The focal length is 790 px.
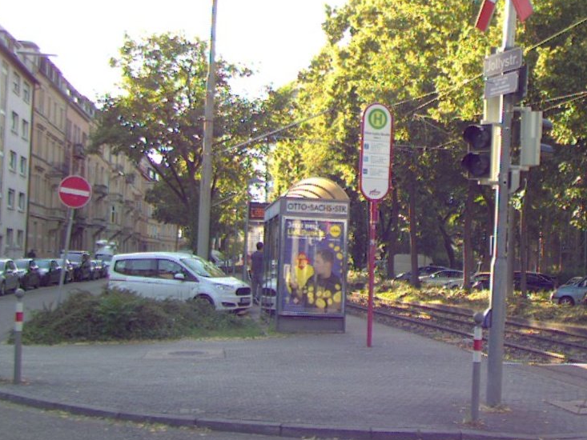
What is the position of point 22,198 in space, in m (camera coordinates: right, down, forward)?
(-21.32, -1.60, 64.42)

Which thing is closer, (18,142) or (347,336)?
(347,336)

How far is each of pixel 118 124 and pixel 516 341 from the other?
2536cm

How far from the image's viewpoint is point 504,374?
1003 centimetres

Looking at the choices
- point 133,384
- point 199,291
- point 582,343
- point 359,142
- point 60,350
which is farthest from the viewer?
point 199,291

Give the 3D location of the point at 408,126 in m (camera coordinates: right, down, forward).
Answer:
(4.69, -3.58, 31.56)

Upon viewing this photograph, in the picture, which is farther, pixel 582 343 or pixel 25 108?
pixel 25 108

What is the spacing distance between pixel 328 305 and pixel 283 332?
59.3 inches

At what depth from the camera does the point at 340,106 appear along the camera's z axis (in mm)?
41171

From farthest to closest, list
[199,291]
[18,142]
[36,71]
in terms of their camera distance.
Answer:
[36,71] > [18,142] > [199,291]

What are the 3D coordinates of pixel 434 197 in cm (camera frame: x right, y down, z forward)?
(1233, -187, 6785)

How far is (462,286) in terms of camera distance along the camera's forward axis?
114 ft

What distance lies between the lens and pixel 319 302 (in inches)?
607

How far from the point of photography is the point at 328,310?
1549cm

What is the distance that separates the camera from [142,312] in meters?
14.7

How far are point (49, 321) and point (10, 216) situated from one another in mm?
49625

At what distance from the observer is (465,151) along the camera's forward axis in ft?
25.6

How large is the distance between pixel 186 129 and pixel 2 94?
27.8 meters

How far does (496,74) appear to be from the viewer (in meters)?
8.03

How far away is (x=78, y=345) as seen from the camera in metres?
12.2

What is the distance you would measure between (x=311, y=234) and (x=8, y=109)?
5077 cm

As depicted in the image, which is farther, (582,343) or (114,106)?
(114,106)

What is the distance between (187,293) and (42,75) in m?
54.5
